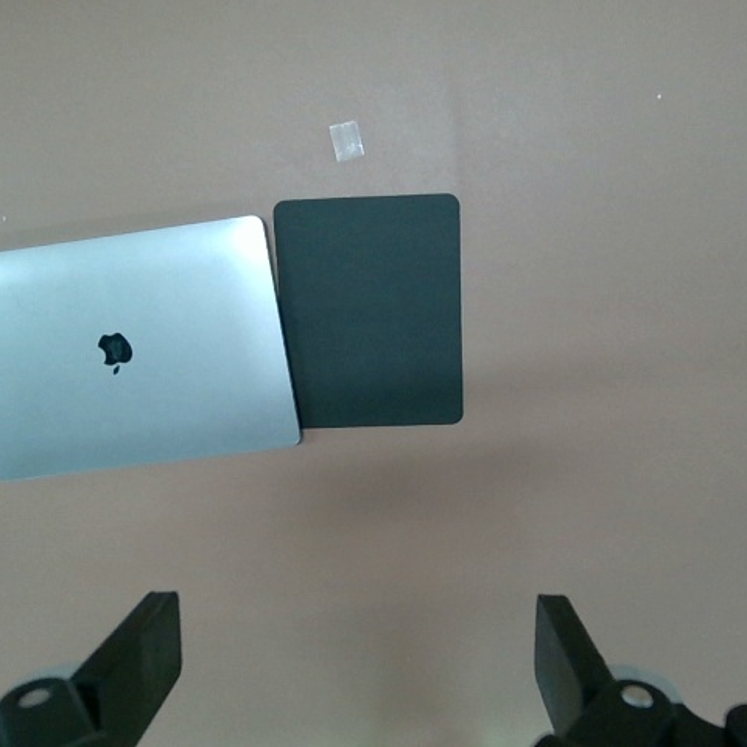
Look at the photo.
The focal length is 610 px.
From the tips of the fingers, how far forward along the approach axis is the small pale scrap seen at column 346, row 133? 14.5 inches.
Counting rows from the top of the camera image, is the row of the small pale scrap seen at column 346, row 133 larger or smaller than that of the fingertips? Smaller.
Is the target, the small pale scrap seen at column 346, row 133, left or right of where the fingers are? Left.
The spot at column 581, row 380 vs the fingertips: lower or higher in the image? Higher.
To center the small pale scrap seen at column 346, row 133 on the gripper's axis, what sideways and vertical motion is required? Left: 1.3 inches / up: 9.5 inches.
